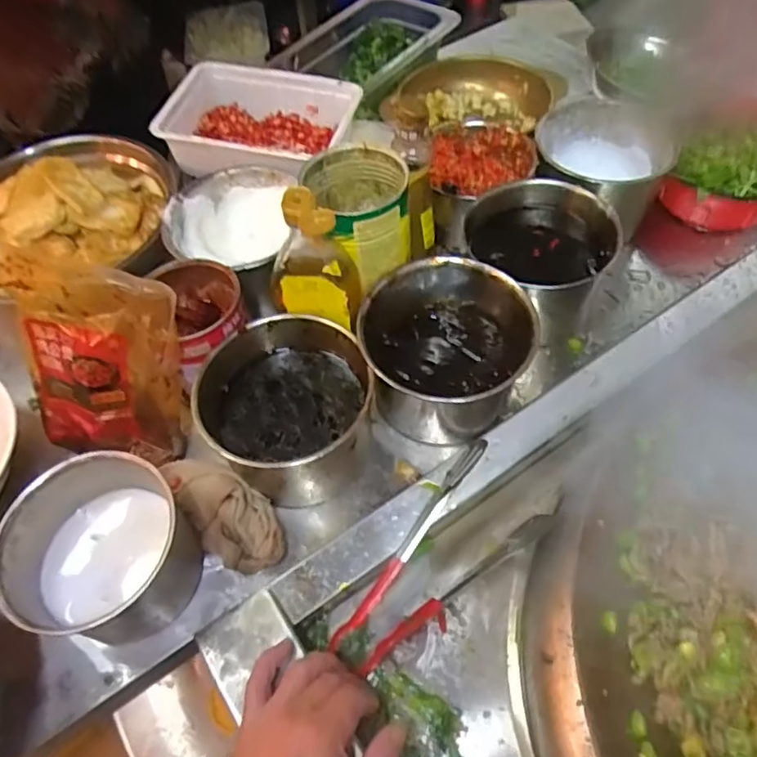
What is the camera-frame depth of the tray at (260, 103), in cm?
71.1
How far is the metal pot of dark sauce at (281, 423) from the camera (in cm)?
55.7
